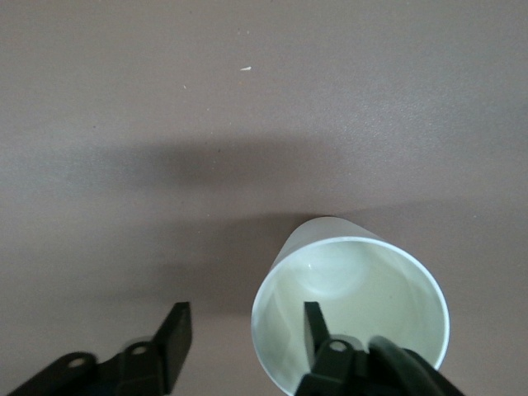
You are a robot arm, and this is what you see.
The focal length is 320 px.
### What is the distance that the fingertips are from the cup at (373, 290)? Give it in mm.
74

